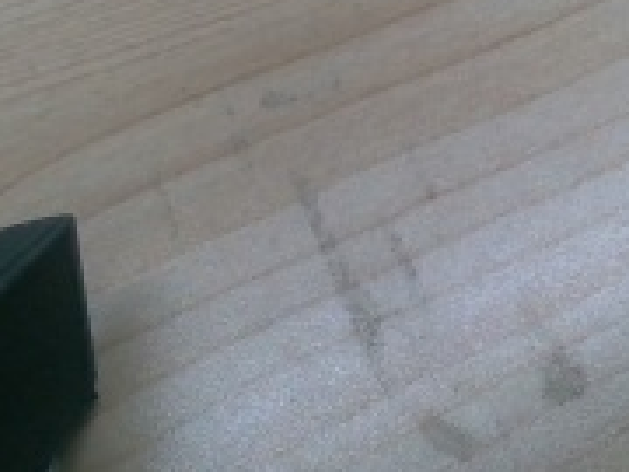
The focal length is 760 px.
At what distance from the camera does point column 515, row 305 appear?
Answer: Approx. 10.7 cm.
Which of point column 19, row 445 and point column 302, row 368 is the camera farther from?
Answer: Point column 302, row 368.
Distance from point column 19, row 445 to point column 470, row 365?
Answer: Approx. 5.8 cm.
